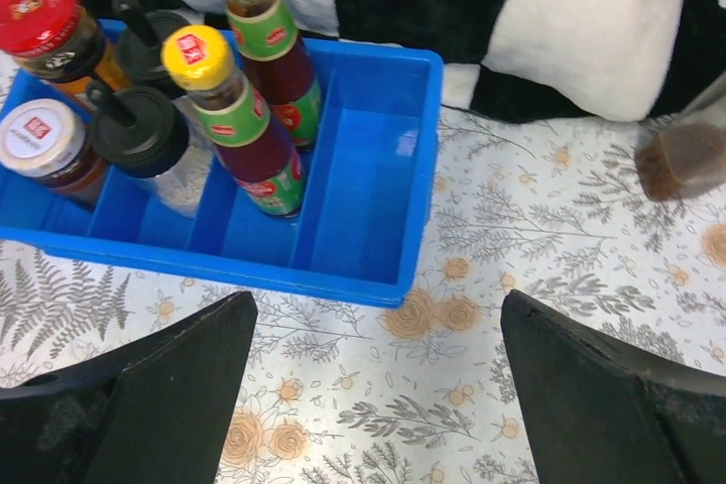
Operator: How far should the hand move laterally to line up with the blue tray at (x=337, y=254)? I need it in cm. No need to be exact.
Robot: left by 4 cm
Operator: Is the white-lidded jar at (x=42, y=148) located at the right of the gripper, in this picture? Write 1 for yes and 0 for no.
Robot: 0
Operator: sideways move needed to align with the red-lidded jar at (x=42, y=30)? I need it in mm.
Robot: left by 228 mm
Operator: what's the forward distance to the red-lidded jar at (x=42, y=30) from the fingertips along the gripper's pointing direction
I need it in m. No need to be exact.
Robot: 0.22 m
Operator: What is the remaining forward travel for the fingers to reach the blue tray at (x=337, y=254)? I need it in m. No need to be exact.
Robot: 0.16 m
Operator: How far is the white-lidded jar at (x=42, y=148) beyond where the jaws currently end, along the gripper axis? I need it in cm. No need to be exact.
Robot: 17 cm
